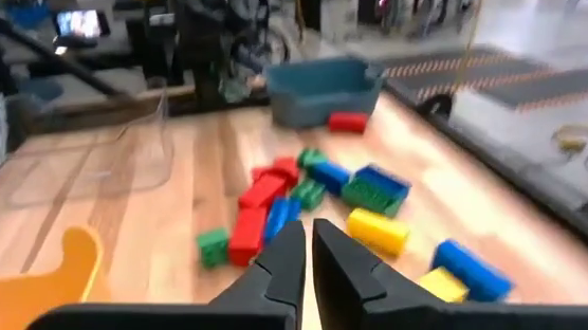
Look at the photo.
To list the red block at 244,244 after the yellow block at 379,232 when naming things across the image from one edge to the other, which edge, right or left, do you begin at?
right

With y growing downward, would a filter keeping objects whose y is greater than the y of the blue block at 327,173 keep the yellow block at 379,232?
yes

Which sideways error, right or left from the camera's view, does the blue block at 327,173 have when the gripper is the reference?
right

An instruction says 'move ___ from the red block at 244,244 to reach the yellow block at 379,232' in the camera's view. Which word would make it wrong, left or right?
left

